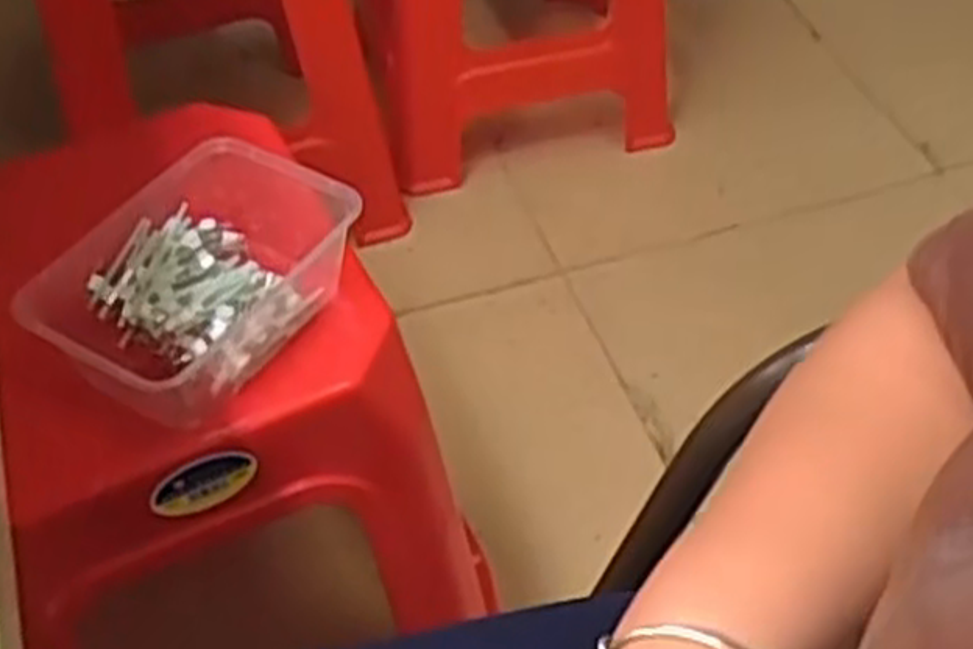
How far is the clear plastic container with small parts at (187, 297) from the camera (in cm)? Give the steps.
Opposite edges: (99, 387), (320, 173)
Physical size ~ 17.1 cm
Size in pixels = sqrt((320 - 99)**2 + (387 - 173)**2) = 308 px
Focal length ~ 1200 px
Distance from the camera = focal length * physical size / size in pixels = 1200 * 17.1 / 308 = 66.6 cm
